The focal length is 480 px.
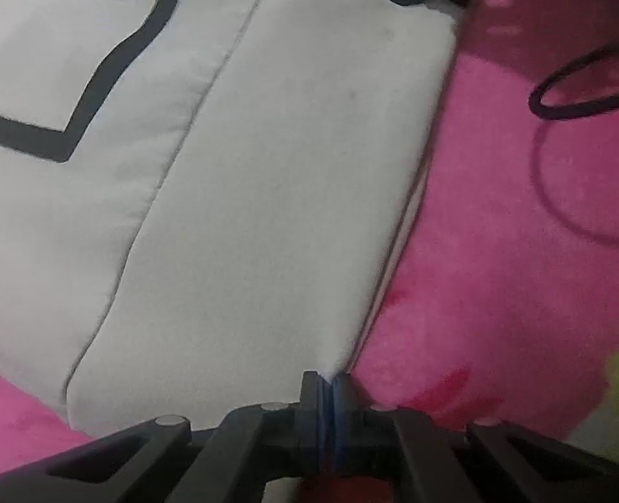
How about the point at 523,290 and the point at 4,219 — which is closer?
the point at 523,290

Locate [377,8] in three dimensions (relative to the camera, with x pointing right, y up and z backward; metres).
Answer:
(0.031, 0.116, -0.207)

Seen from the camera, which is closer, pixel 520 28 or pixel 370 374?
pixel 370 374

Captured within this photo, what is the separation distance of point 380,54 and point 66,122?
0.500 feet

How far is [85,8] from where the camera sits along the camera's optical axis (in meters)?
0.233

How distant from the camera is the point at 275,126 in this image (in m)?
0.196

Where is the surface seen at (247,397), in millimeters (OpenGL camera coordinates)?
(-22, -51, -165)

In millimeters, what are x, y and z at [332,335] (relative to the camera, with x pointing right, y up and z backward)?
(8, -30, -169)

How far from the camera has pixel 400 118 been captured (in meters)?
0.190

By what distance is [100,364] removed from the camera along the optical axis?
17.6 centimetres

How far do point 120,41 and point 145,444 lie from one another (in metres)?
0.208

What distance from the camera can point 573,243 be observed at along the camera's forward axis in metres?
0.170

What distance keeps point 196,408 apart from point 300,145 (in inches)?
4.31

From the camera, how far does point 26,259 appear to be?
0.193m

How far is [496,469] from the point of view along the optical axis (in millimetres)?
75

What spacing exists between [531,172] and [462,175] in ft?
0.098

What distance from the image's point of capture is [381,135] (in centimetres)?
18.8

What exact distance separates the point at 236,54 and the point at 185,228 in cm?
8.4

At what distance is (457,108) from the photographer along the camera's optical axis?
194 millimetres
